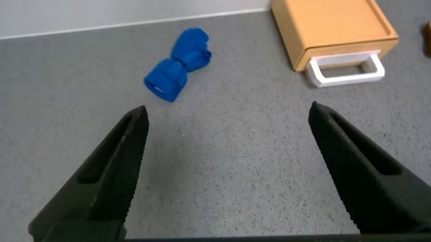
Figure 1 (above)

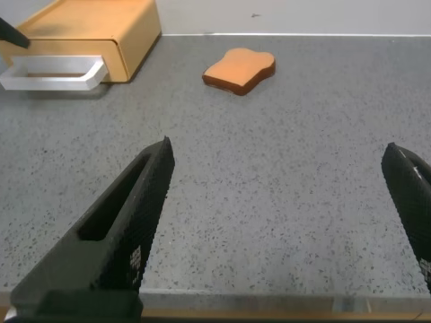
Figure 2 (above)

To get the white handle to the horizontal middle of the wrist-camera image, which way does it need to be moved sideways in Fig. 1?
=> left
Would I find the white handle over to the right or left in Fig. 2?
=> left
